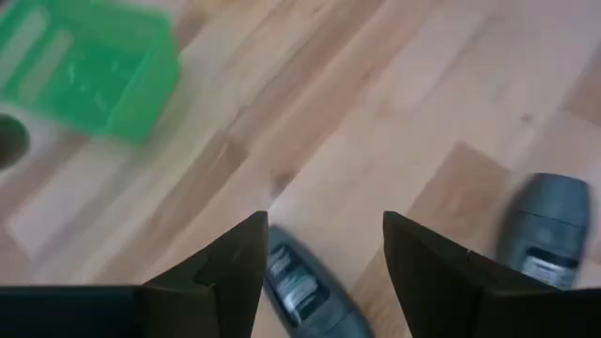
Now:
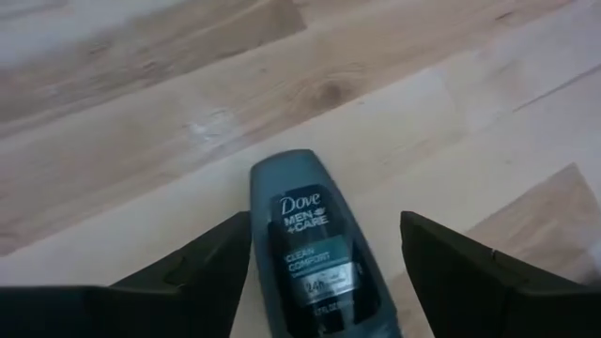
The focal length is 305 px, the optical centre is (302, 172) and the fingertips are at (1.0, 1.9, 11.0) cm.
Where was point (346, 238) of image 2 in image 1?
[302, 265]
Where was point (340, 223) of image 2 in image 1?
[298, 258]
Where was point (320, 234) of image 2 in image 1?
[289, 269]
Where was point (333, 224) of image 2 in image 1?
[294, 261]
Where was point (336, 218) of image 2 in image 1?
[295, 256]
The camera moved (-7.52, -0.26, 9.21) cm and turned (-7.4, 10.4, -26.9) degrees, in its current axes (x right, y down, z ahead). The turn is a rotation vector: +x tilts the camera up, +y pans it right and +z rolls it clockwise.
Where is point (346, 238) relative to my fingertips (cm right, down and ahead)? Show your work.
Same point in image 1: (302, 265)
Lens distortion: small
Without the rotation = (302, 265) rotated by (7.4, -10.4, 26.9) degrees = (215, 204)
Parallax in x = 215 - 346 = -131 px
Pixels from centre = 215 - 302 = -87 px
Depth = (focal length · move right - pixels from centre · move ahead) / parallax = (305 · (-7.52) - (-87) · 9.21) / (-131) = (-2293.6 - (-801.27)) / (-131) = -1492.33 / (-131) = 11.4 cm
Right of the camera = (x - centre x) · depth / focal length = (346 - 302) · 11.4 / 305 = 1.6 cm
Down from the camera = (y - centre y) · depth / focal length = (238 - 172) · 11.4 / 305 = 2.5 cm
Offset = (right, down, depth) - fingertips = (1.6, 2.5, 11.4) - (1.0, 1.9, 11.0) = (0.6, 0.6, 0.4) cm
If I closed now, would that point be between the fingertips? yes
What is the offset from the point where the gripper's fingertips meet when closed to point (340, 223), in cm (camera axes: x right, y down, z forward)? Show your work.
Same point in image 1: (298, 258)
Lens distortion: small
Without the rotation = (298, 258) rotated by (7.4, -10.4, 26.9) degrees = (215, 196)
Parallax in x = 215 - 340 = -125 px
Pixels from centre = 215 - 302 = -87 px
Depth = (focal length · move right - pixels from centre · move ahead) / parallax = (305 · (-7.52) - (-87) · 9.21) / (-125) = (-2293.6 - (-801.27)) / (-125) = -1492.33 / (-125) = 11.9 cm
Right of the camera = (x - centre x) · depth / focal length = (340 - 302) · 11.9 / 305 = 1.5 cm
Down from the camera = (y - centre y) · depth / focal length = (223 - 172) · 11.9 / 305 = 2.0 cm
Offset = (right, down, depth) - fingertips = (1.5, 2.0, 11.9) - (1.0, 1.9, 11.0) = (0.5, 0.1, 0.9) cm
If I closed now, would that point be between the fingertips? maybe
